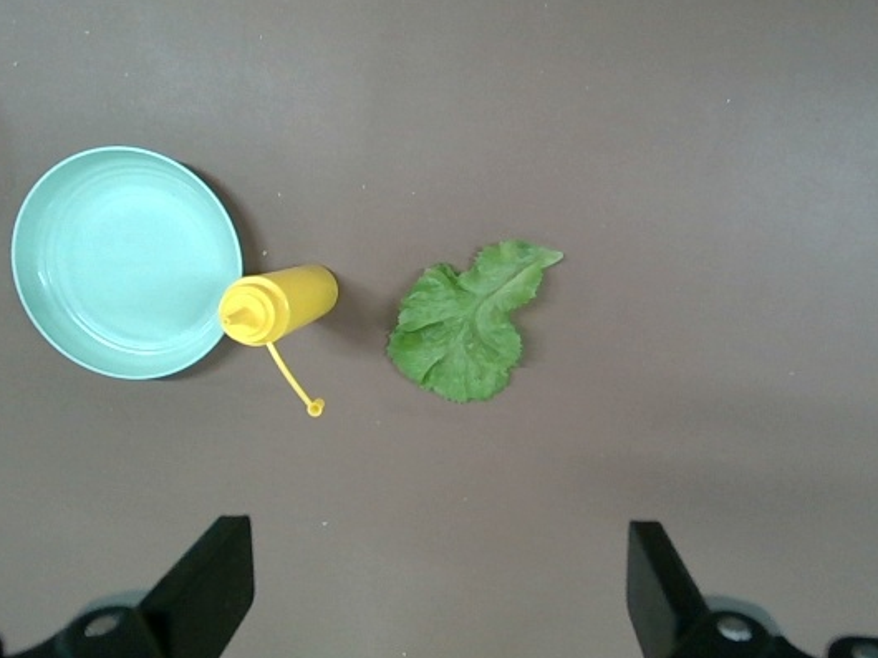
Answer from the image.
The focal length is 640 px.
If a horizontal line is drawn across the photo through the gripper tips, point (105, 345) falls above it.
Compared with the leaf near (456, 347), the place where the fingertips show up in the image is lower.
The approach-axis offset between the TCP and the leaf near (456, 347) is 16 inches.
